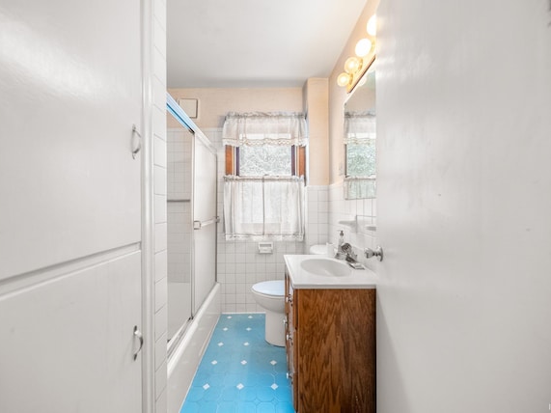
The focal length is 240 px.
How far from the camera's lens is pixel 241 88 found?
2.56 metres

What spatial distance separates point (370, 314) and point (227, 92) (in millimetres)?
2460

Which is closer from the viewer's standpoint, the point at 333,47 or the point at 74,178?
the point at 74,178

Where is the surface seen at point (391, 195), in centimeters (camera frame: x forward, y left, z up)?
(90, -42, 4)

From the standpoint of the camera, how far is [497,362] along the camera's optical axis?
0.48 metres

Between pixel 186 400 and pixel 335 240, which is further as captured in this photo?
pixel 335 240

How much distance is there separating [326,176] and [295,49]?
1.16m

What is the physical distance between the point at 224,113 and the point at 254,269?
1742mm

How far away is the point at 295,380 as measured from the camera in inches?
48.7

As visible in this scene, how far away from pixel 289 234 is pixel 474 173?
6.86 feet

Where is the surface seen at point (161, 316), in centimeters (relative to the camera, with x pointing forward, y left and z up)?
(92, 45, -43)

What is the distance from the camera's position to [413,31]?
75cm

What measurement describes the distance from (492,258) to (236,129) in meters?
2.39

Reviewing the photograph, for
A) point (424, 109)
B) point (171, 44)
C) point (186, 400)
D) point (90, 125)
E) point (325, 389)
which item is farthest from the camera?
point (171, 44)

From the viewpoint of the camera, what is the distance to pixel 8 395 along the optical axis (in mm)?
343

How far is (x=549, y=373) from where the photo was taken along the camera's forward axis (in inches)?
15.3

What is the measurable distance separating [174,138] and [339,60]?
5.23ft

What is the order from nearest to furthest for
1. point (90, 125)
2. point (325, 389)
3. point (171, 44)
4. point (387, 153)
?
point (90, 125), point (387, 153), point (325, 389), point (171, 44)

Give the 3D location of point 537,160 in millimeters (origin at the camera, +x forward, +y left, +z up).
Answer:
(405, -418, 74)

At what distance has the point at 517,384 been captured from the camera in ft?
1.43

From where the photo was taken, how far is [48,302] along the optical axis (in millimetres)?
417

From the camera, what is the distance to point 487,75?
0.49m

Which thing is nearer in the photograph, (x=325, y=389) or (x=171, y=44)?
(x=325, y=389)
